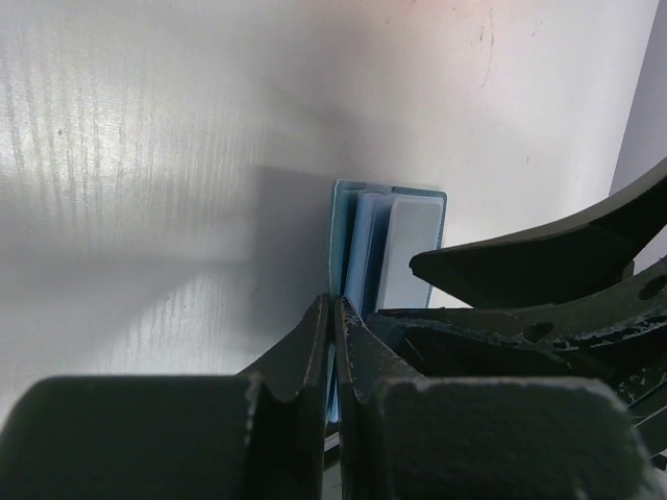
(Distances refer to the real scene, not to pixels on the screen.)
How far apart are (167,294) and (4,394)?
53 millimetres

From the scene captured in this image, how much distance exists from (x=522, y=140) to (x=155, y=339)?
0.324 metres

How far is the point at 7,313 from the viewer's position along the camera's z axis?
11.3cm

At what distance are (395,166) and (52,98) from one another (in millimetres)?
160

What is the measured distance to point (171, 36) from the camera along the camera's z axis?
0.127 metres

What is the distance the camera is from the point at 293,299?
0.193m

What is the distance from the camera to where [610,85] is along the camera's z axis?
19.88 inches

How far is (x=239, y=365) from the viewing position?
178 mm

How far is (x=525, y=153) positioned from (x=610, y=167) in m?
0.348

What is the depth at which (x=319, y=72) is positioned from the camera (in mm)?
172

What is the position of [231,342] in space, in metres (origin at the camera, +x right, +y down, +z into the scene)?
(-0.044, 0.036, 0.172)

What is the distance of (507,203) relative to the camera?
0.350m

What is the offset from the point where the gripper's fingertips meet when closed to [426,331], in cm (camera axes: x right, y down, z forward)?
(3.6, 1.1, 0.6)

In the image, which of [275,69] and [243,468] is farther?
[275,69]

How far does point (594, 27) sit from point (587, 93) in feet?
0.208

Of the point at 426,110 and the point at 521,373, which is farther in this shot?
the point at 426,110

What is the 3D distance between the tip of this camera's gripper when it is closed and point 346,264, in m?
0.015

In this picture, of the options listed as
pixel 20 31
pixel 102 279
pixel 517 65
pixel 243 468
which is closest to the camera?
pixel 243 468

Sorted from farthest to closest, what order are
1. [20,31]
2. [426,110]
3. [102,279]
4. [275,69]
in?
[426,110] > [275,69] > [102,279] > [20,31]

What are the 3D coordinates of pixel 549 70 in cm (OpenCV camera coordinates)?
(18.6, -16.2, 35.2)

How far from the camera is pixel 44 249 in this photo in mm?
116

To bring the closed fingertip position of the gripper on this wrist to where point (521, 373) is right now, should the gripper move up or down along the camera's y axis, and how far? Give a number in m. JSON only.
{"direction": "down", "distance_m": 0.020}

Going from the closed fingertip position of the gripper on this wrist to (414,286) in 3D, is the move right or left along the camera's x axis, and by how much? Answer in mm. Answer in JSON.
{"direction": "right", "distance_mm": 42}

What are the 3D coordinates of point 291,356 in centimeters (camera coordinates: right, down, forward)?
(-1.0, 2.2, 8.9)

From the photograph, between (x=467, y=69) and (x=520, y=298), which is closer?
(x=520, y=298)

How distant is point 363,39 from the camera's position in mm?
186

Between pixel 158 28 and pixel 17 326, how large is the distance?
0.097 m
